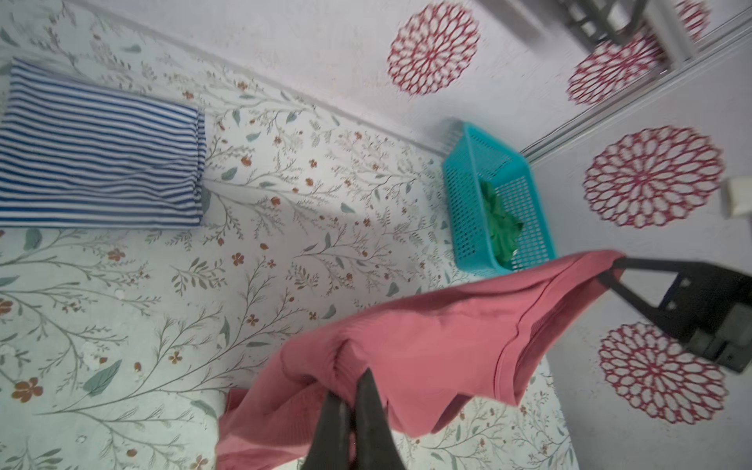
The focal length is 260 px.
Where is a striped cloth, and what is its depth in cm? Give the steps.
Position in the image: (103, 152)
Opposite edges: (101, 227), (103, 87)
Size in the image = sqrt((103 - 101)^2 + (227 - 87)^2) = 140 px
True size ≈ 16.9 cm
Distance = focal length * true size / size in the image = 260 * 16.9 / 140 = 31.4 cm
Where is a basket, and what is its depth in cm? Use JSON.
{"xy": [468, 162], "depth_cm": 58.4}
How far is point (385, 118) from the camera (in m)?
0.627
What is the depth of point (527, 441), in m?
0.508
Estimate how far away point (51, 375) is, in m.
0.242
